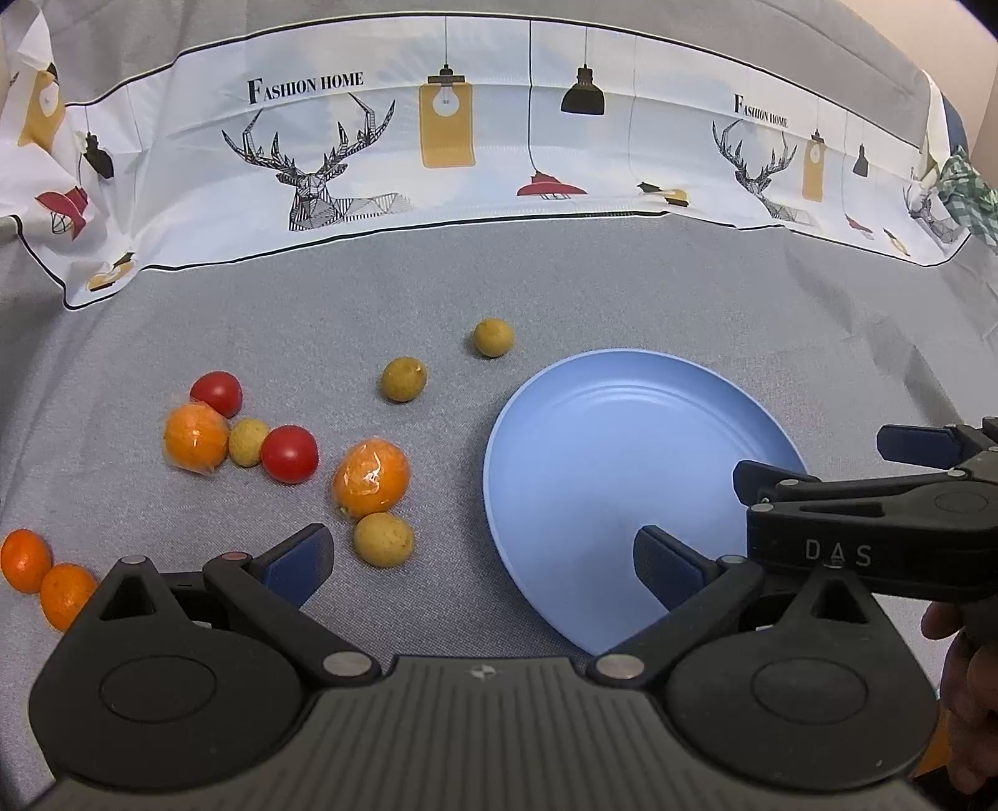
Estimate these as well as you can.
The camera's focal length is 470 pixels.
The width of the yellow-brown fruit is 3.0 cm.
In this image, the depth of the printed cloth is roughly 47.9 cm.
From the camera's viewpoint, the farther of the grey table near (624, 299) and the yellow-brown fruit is the grey table.
